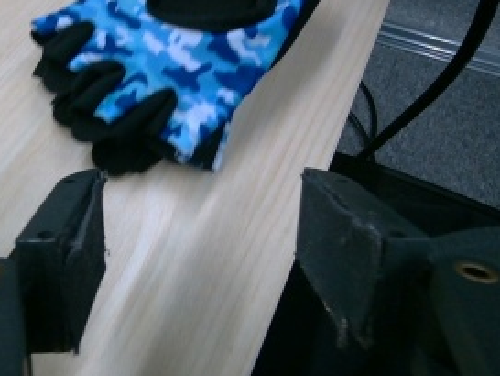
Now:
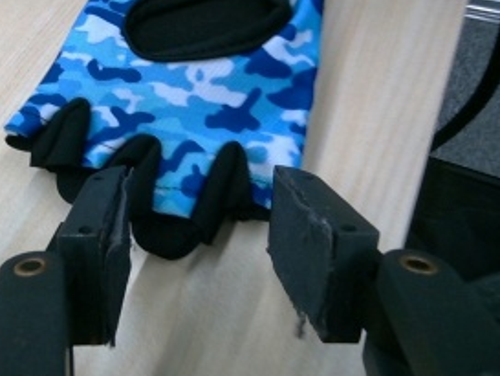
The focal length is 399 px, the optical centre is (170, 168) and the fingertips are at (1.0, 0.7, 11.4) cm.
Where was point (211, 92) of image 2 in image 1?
[178, 53]
